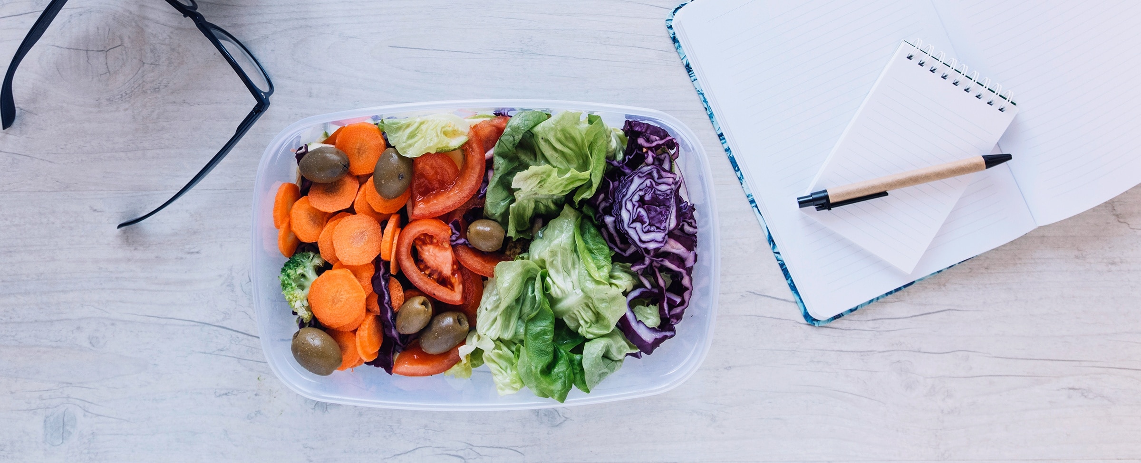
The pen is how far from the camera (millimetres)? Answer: 437 mm
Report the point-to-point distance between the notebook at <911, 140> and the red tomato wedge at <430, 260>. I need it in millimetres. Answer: 314 mm
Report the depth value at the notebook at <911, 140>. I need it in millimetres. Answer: 449 mm
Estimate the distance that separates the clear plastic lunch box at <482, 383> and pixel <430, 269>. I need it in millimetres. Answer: 84 mm
